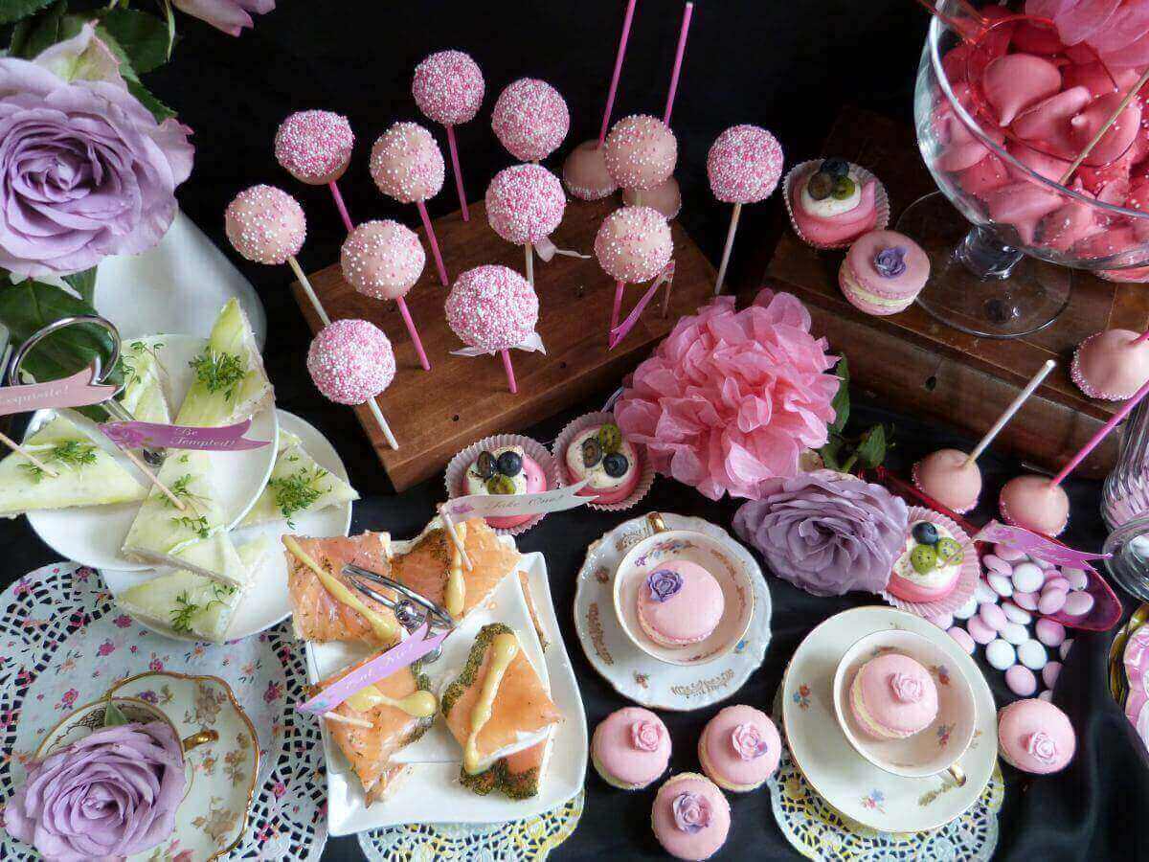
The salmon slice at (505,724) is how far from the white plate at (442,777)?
5.4 centimeters
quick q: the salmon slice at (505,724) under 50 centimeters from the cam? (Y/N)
N
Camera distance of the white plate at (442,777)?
72.2 centimeters
